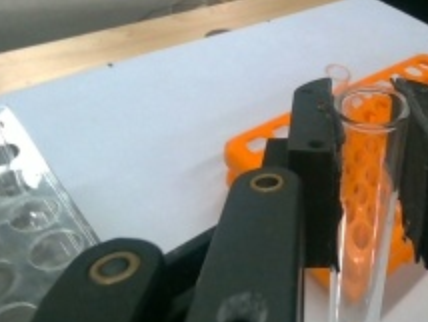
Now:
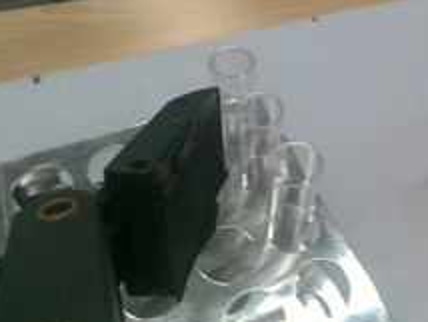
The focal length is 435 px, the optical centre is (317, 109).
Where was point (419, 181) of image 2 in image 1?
[190, 167]
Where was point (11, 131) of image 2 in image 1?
out of view
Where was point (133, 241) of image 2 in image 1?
on the gripper
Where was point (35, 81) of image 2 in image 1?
out of view
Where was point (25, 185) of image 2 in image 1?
out of view
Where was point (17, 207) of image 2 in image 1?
out of view
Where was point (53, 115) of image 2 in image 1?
out of view
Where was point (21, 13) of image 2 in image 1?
out of view
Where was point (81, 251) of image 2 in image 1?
on the gripper
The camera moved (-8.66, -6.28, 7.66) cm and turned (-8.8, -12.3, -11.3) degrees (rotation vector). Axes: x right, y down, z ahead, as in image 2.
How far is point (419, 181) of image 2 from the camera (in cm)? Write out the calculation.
Match in image 1: (190, 167)
Lens distortion: small
Without the rotation = (190, 167) rotated by (8.8, 12.3, 11.3) degrees = (285, 83)
Parallax in x = 285 - 419 = -134 px
Pixels from centre = 285 - 317 = -32 px
Depth = (focal length * move right - pixels from centre * move ahead) / parallax = (435 * (-8.66) - (-32) * 7.66) / (-134) = (-3767.1 - (-245.12)) / (-134) = -3521.98 / (-134) = 26.3 cm
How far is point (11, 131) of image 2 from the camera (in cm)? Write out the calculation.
Match in image 1: out of view, so can't triangulate
Estimated depth ~ 23.9 cm
